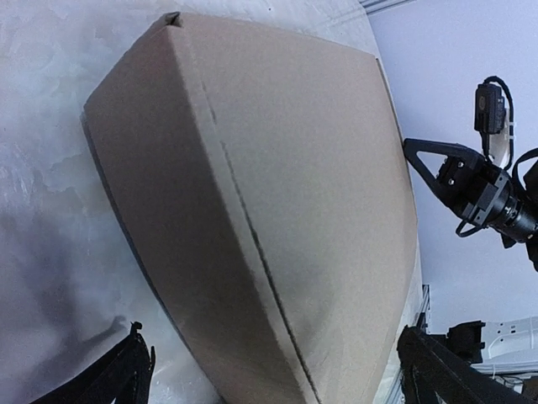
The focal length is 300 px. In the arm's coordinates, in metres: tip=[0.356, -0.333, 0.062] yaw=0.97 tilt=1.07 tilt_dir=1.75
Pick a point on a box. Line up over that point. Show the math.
Box: pixel (245, 142)
Spot straight below the gripper: (273, 349)
Error right in the image ≈ -0.025 m
Error up in the image ≈ 0.063 m
Image right, in the arm's axes = (cos(yaw), sin(yaw)) = (cos(0.97), sin(0.97)) = (0.565, 0.825)
Image up, in the arm's axes = (-sin(yaw), cos(yaw)) = (-0.825, 0.565)
Move = error right · image right + error up · image up = -0.025 · (0.565, 0.825) + 0.063 · (-0.825, 0.565) = (-0.066, 0.015) m
Target = tip + move = (0.356, -0.333) + (-0.066, 0.015) = (0.290, -0.318) m
Length of the move = √((-0.066)² + 0.015²) = 0.068 m
Lined up before the move (within 0.02 m)? 0.068 ≥ 0.02, so no
